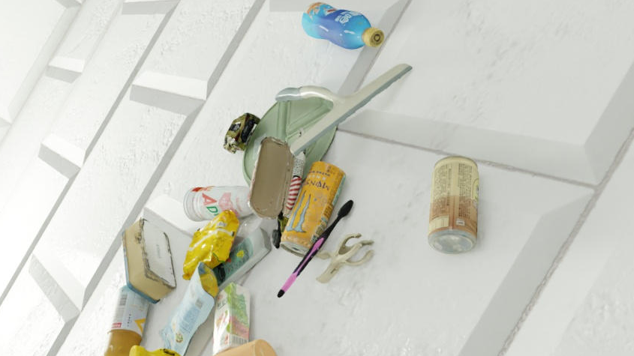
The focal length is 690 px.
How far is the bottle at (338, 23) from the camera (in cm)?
123.0
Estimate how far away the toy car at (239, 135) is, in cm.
133.5
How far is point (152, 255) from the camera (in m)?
1.33
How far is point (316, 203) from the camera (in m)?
1.05
